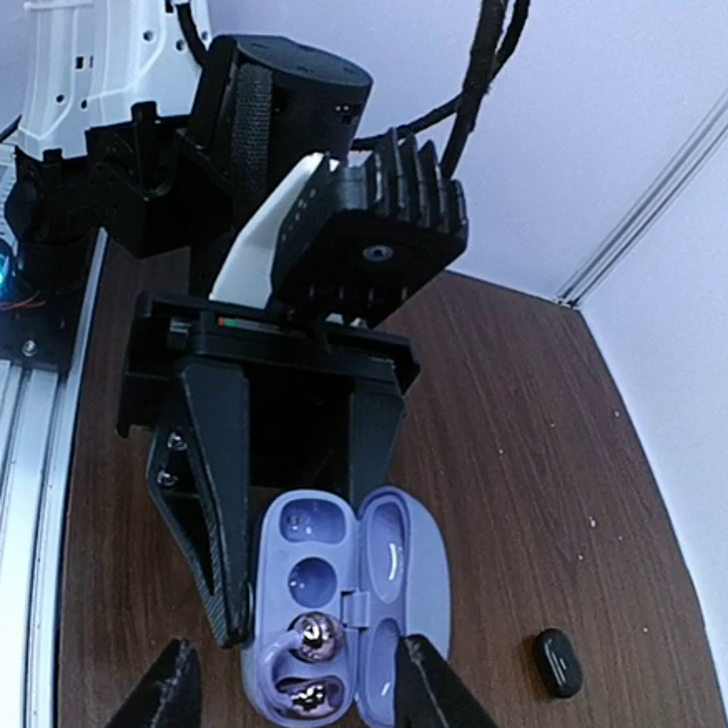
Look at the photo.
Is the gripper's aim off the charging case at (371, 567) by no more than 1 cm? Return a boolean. False
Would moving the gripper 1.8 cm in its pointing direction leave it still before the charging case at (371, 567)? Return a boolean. True
